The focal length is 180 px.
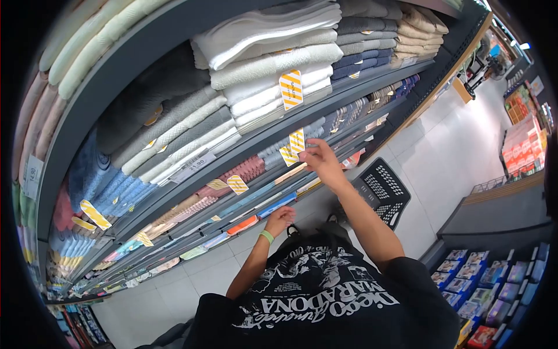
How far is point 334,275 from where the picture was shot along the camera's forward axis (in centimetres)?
31.9

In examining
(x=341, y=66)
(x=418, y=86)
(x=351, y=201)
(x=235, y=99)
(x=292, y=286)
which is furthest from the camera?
(x=418, y=86)

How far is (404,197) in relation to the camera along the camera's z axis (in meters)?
1.008

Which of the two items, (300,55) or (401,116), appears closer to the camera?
(300,55)

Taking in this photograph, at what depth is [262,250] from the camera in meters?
0.477

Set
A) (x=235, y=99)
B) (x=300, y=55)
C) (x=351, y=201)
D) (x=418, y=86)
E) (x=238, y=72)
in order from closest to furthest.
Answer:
(x=238, y=72) → (x=300, y=55) → (x=235, y=99) → (x=351, y=201) → (x=418, y=86)

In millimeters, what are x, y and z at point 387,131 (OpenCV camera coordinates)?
(633, -274, 965)

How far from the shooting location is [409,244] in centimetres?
130.2

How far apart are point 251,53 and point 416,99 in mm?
822

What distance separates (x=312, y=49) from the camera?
0.211m

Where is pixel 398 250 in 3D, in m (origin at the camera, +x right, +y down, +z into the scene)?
(0.263, 0.174, 0.331)

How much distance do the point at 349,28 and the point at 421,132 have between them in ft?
6.236

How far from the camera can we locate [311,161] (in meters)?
0.410

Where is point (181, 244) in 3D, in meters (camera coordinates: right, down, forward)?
(-0.601, 0.398, 0.850)

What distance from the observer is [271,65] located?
20.2 cm

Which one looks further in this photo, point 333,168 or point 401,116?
point 401,116

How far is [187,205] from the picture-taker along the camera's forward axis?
444 mm

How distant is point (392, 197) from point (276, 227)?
1.037 meters

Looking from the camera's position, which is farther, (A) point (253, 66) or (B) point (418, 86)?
(B) point (418, 86)

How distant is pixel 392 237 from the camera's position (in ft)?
1.121

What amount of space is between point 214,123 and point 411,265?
497 millimetres

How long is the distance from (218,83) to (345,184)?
328 millimetres

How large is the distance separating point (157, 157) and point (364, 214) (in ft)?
1.390
